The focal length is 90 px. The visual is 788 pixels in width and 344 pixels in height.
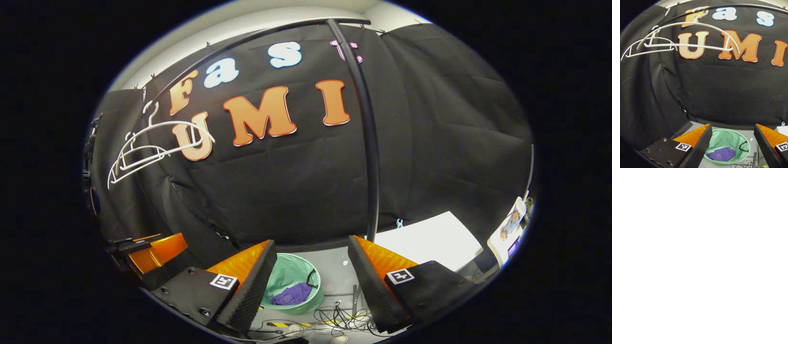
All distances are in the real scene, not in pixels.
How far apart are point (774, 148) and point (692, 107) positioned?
1.208m

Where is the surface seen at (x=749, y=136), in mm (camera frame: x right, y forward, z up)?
(560, 913, -845)

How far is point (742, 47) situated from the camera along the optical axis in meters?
0.622

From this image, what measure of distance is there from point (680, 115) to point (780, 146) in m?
1.244

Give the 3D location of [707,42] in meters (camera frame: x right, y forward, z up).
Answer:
(-0.001, 0.694, 0.412)

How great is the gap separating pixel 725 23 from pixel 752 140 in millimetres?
1552

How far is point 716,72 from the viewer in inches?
33.15

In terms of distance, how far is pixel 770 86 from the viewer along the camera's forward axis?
654mm

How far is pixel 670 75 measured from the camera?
101.2 cm

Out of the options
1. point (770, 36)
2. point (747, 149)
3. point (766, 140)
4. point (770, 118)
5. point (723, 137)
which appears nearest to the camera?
point (766, 140)

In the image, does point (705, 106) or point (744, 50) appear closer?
point (744, 50)

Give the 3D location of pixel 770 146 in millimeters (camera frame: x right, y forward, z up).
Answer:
(66, 55, -84)

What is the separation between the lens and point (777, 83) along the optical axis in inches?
23.93

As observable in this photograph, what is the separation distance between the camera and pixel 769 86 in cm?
65.9

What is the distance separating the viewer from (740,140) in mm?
541

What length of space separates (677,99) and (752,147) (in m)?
1.206

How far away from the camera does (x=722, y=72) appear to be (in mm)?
814

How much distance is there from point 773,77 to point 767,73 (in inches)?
2.93

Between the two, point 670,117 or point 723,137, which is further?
point 670,117

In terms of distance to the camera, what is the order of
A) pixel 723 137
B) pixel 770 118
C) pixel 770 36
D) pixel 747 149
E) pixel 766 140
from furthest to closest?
pixel 770 118 > pixel 723 137 > pixel 770 36 > pixel 747 149 > pixel 766 140

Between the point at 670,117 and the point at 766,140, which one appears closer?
the point at 766,140

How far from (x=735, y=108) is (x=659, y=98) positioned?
2.947 feet

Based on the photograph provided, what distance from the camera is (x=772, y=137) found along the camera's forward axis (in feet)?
0.229
